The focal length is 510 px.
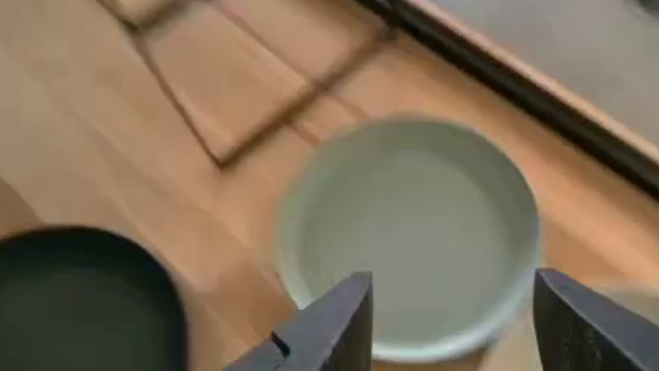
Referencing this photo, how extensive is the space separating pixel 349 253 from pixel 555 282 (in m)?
0.28

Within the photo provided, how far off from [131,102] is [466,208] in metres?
0.29

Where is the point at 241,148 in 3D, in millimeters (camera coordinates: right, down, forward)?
(-67, -29, 421)

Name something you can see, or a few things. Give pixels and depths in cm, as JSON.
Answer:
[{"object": "blue-grey plate", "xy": [409, 231], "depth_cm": 36.8}]

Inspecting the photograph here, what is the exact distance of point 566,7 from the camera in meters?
1.62

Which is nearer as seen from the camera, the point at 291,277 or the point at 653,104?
the point at 291,277

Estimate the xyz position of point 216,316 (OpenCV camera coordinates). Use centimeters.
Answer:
(-7.5, 8.9, 35.6)

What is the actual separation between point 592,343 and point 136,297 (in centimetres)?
33.4

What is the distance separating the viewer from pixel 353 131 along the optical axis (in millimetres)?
399

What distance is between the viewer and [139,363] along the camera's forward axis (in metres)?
0.34

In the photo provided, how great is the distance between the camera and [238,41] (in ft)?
1.58

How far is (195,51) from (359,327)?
44.0cm

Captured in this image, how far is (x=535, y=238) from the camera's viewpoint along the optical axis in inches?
13.27

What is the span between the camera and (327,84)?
446 millimetres

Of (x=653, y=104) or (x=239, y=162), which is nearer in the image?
(x=239, y=162)

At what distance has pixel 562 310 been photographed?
0.271ft

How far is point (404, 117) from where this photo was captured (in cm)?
39.8

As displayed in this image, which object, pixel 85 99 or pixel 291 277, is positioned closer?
pixel 291 277
